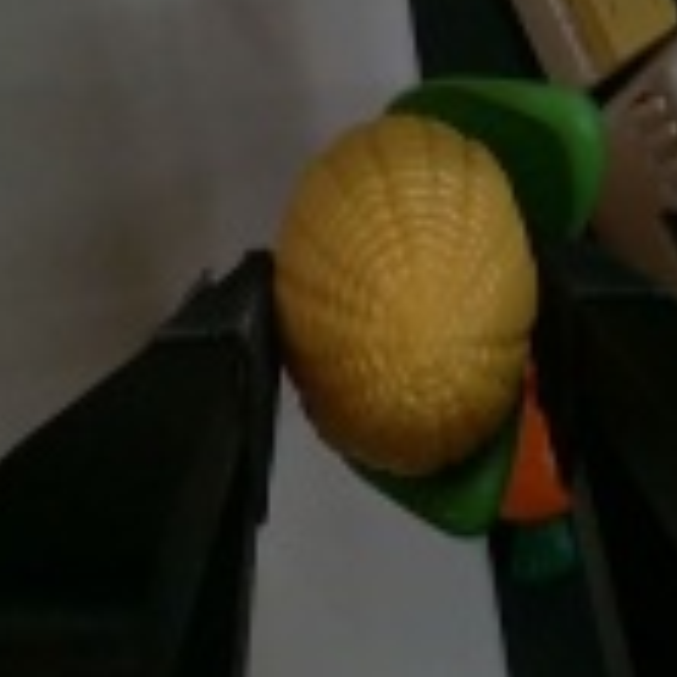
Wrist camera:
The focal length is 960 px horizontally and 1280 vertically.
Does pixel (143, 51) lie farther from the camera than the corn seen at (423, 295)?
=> yes
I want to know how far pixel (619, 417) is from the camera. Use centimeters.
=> 10.4
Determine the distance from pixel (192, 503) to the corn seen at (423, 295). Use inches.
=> 1.5
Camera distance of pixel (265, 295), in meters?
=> 0.126
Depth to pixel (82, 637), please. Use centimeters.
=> 7.4
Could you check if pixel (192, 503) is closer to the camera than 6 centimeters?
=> no
